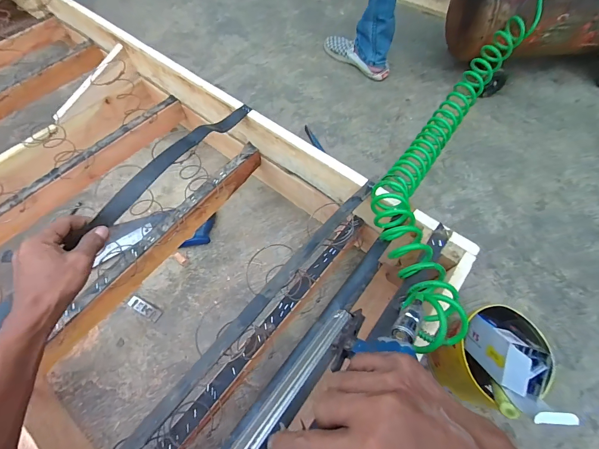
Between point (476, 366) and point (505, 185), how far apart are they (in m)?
0.508

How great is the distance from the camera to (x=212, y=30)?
116.6cm

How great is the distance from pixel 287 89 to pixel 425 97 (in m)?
0.440

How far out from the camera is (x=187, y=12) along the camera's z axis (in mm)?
1230

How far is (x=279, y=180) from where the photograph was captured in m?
0.765

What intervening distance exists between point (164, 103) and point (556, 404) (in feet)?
3.694

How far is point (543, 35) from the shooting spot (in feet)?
2.485

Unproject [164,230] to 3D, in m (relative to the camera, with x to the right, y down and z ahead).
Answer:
(-0.266, 0.011, 0.626)

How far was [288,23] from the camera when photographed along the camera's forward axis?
116.3 centimetres

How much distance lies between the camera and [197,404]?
1.561 ft

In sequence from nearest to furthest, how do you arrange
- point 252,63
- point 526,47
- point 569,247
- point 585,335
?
point 585,335 → point 569,247 → point 526,47 → point 252,63

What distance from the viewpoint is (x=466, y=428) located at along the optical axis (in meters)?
0.207

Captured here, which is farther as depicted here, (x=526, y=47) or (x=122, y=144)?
(x=526, y=47)

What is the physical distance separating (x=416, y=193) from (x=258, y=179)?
0.430 metres

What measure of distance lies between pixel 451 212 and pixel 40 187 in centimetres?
95.8

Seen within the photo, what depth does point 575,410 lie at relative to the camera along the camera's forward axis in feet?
1.984

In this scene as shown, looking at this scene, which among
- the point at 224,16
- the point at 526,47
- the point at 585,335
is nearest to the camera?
the point at 585,335

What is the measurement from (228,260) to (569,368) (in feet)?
2.541

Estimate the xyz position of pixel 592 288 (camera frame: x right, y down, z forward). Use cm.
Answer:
(69.9, 15.0, 70.3)

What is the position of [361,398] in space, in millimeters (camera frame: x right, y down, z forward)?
(42, 115, 208)

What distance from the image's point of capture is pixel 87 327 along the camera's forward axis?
22.12 inches

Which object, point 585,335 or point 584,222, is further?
point 584,222

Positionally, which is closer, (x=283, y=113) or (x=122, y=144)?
(x=122, y=144)
